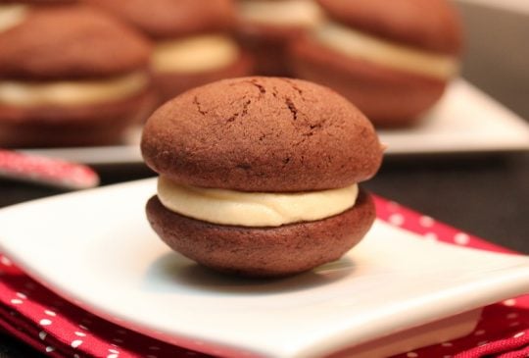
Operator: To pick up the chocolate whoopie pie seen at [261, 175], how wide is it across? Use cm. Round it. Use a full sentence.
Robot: The real-world width of the chocolate whoopie pie seen at [261, 175] is close to 6 cm.
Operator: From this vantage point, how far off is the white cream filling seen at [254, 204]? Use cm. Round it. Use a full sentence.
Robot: In camera coordinates, the white cream filling seen at [254, 204] has a depth of 37 cm.
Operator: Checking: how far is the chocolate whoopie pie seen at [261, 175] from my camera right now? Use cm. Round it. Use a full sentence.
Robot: The camera is separated from the chocolate whoopie pie seen at [261, 175] by 37 cm.
